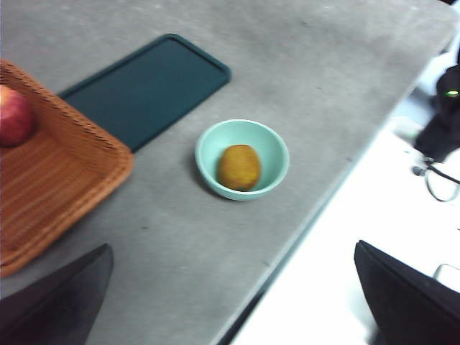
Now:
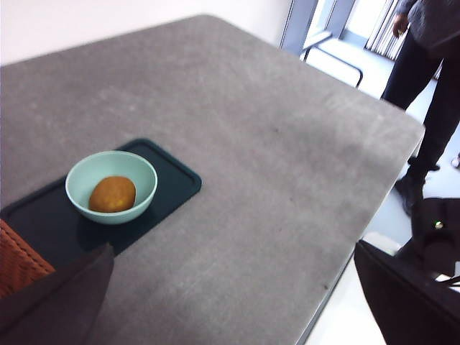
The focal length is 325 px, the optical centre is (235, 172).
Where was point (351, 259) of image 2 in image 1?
[374, 138]
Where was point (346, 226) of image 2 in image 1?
[372, 110]
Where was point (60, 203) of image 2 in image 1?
[104, 92]
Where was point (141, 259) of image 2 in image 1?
[182, 137]
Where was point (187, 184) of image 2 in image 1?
[217, 74]
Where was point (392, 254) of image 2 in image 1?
[416, 133]
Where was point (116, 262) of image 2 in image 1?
[161, 139]
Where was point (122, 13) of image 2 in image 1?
out of view
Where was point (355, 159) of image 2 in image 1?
[385, 49]
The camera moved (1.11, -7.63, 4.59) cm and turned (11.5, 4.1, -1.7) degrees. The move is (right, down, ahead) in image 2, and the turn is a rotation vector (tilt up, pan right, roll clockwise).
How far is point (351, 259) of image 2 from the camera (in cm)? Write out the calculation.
Same point in image 1: (374, 138)
Lens distortion: small
Without the rotation = (374, 138) rotated by (-11.5, -4.1, 1.7) degrees = (347, 207)
Disparity in y = 207 − 259 = -52 px
Pixels from centre = 207 − 172 = 35 px
Depth = (focal length × move down − pixels from centre × move ahead) ÷ disparity = (325 × (-7.63) − 35 × 4.59) ÷ (-52) = (-2479.75 − 160.65) ÷ (-52) = -2640.4 ÷ (-52) = 50.8 cm
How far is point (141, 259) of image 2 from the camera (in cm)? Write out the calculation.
Same point in image 1: (182, 137)
Lens distortion: small
Without the rotation = (182, 137) rotated by (-11.5, -4.1, 1.7) degrees = (158, 201)
Disparity in y = 201 − 259 = -58 px
Pixels from centre = 201 − 172 = 29 px
Depth = (focal length × move down − pixels from centre × move ahead) ÷ disparity = (325 × (-7.63) − 29 × 4.59) ÷ (-58) = (-2479.75 − 133.11) ÷ (-58) = -2612.86 ÷ (-58) = 45.0 cm
